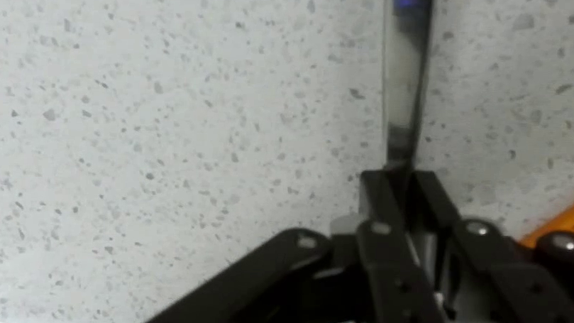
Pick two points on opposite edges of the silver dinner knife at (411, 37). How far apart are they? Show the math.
Actual span ≈ 1.3 cm
Endpoints: (384, 36), (429, 39)
Apparent span = √((429 − 384)² + (39 − 36)²) = 45 px
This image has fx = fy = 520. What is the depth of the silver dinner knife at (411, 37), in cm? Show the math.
Depth = focal length × actual span / apparent span = 520 × 1.3 / 45 = 15.0 cm
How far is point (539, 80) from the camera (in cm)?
15.5
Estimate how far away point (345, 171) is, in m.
0.18
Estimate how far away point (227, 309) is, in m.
0.10
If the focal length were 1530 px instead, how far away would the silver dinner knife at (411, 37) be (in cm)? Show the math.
Depth = focal length × actual span / apparent span = 1530 × 1.3 / 45 = 44.2 cm
